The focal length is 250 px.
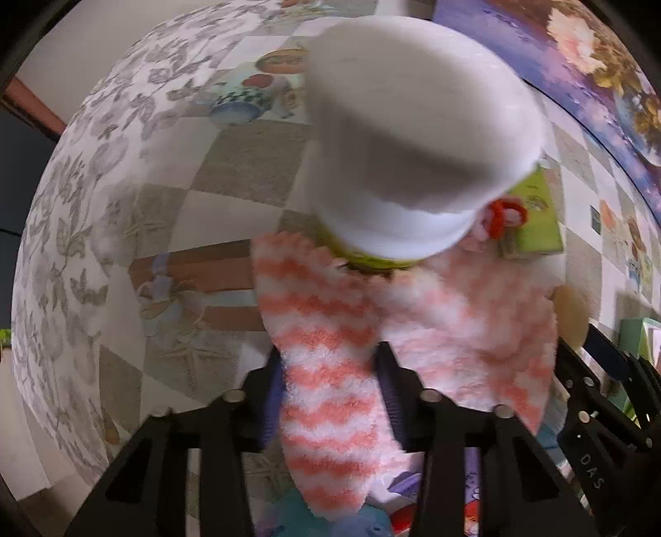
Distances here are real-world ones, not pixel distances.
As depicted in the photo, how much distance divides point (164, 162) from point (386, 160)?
0.593 ft

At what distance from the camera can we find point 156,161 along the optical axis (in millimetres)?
142

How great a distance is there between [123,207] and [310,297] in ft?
0.540

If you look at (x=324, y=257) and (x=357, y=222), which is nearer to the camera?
(x=357, y=222)

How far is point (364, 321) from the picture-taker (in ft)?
0.364

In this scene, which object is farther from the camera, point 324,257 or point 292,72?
point 292,72

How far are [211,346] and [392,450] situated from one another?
11.8 cm

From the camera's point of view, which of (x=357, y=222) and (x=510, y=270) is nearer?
(x=357, y=222)

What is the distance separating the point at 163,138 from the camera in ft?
0.472

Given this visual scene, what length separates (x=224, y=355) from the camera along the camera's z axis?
0.128m

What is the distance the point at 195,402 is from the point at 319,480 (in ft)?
0.279

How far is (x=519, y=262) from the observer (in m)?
0.128

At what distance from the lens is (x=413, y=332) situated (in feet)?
0.388

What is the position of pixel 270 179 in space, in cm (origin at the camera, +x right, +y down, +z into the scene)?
(-3.4, -6.0, 13.7)

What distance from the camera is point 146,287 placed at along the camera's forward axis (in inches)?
5.23

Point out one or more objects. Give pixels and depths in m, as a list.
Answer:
- desk [231,165]: 0.138 m
- fuzzy pink-and-white striped sock [326,383]: 0.107 m
- white-capped bottle [413,136]: 0.031 m

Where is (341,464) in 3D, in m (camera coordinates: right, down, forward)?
(0.006, 0.086, 0.099)

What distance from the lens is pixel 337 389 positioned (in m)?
0.108
